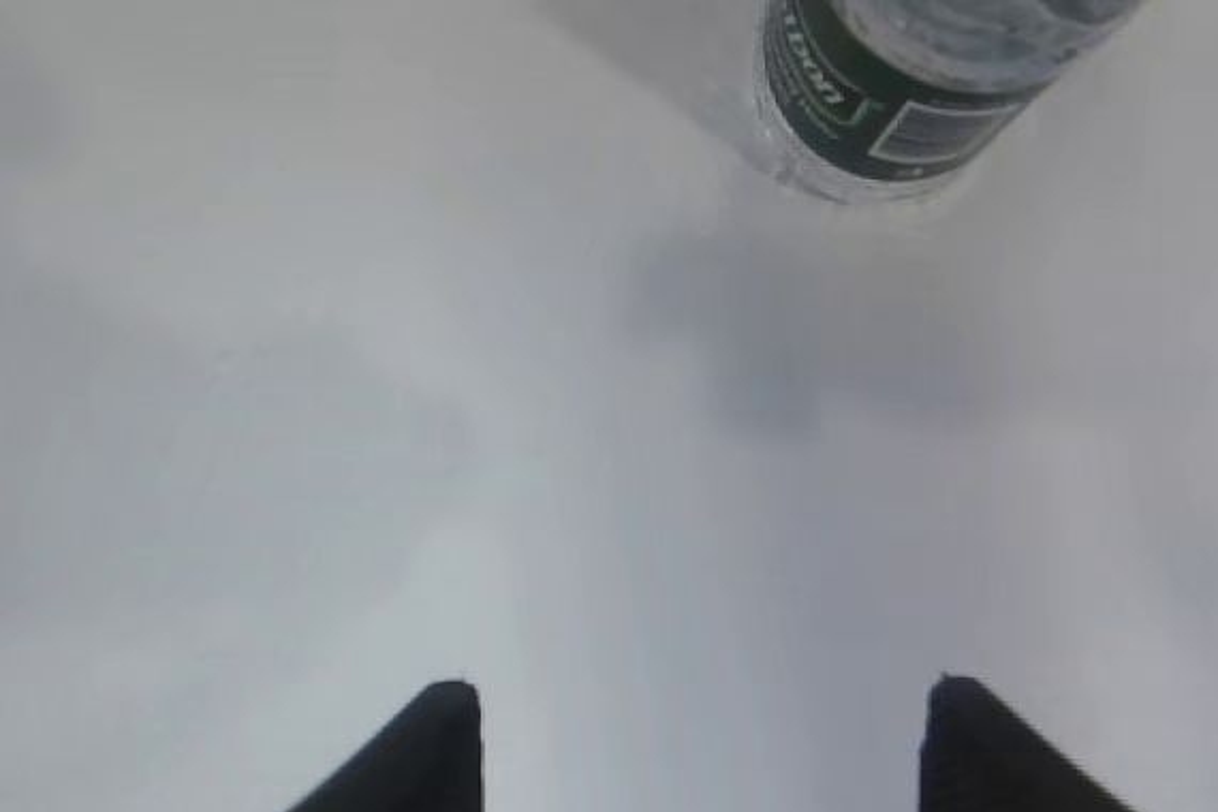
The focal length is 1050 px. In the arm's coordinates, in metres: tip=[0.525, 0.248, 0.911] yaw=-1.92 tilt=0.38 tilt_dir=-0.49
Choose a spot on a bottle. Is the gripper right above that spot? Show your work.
Bottle: at (885, 95)
Spot straight below the gripper: (663, 617)
Offset right in the picture ≈ 0.036 m
Offset up in the picture ≈ 0.100 m
Picture right, in the arm's axes = (cos(yaw), sin(yaw)) = (cos(-1.92), sin(-1.92)) = (-0.342, -0.940)
Picture up, in the arm's axes = (-sin(yaw), cos(yaw)) = (0.940, -0.342)
Move = offset right * picture right + offset up * picture up = 0.036 * (-0.342, -0.940) + 0.100 * (0.940, -0.342) = (0.082, -0.068) m
Goal = tip + move = (0.525, 0.248) + (0.082, -0.068) = (0.607, 0.180) m
Length of the move = sqrt(0.082^2 + (-0.068)^2) = 0.107 m
Lined up (within 0.02 m)? 0.107 >= 0.02, so no
